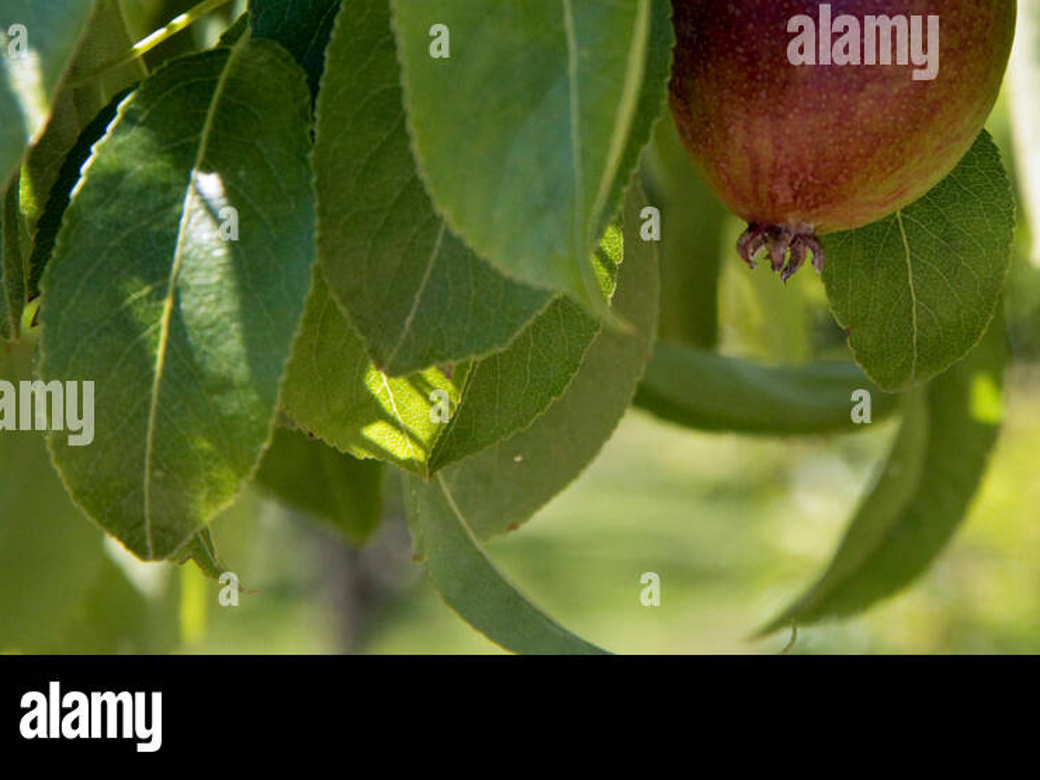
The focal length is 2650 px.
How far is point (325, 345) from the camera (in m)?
0.407
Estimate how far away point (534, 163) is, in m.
0.341
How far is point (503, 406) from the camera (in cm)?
41.7
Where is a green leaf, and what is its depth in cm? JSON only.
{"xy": [182, 291], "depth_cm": 38.3}
